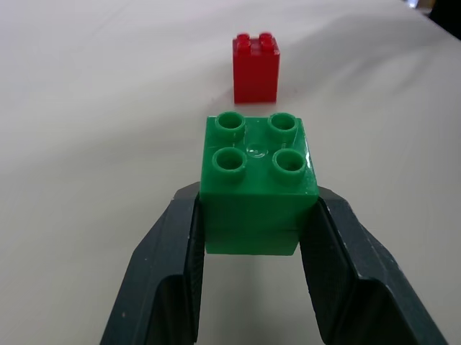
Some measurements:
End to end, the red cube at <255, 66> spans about 5.2cm.
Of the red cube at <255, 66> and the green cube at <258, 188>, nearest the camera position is the green cube.
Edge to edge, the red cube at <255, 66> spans 3.4cm.
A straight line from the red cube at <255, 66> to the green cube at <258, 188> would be 15.4cm long.
